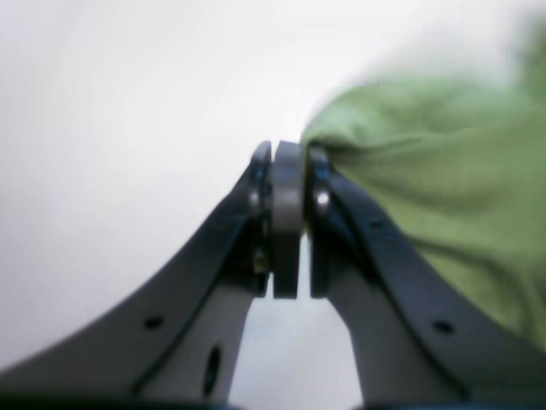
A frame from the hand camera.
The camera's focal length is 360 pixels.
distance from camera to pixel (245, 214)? about 8.7 centimeters
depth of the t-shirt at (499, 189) about 16.7 centimeters
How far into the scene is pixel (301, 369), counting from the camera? about 17.9 centimeters
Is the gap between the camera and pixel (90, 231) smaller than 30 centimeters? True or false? true
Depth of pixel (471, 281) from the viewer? about 16.7 centimeters
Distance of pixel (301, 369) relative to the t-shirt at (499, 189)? about 13.1 centimeters
